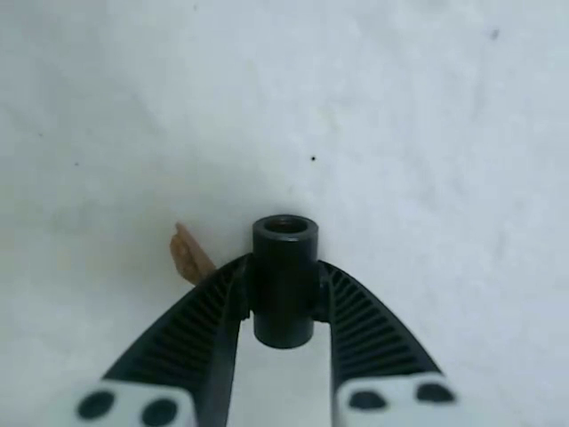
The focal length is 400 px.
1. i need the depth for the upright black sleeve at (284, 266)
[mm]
Somewhere near 106mm.
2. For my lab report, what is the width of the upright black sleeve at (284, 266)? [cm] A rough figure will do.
It's about 2cm across.
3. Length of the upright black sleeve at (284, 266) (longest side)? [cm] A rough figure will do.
It's about 4cm long.
